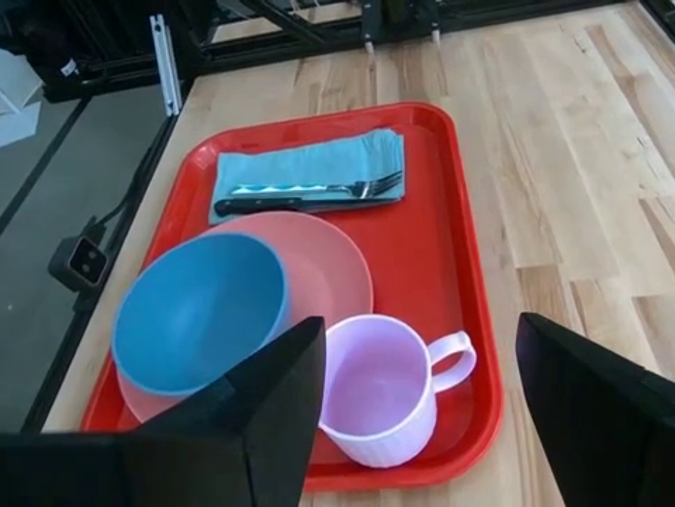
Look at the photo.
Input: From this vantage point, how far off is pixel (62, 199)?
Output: Roughly 86.7 inches.
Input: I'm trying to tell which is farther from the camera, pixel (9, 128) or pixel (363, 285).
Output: Pixel (9, 128).
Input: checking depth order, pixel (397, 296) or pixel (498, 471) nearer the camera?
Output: Pixel (498, 471).
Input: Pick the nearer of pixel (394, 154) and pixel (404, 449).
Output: Pixel (404, 449).
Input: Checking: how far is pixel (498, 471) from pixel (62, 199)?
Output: Roughly 93.2 inches.
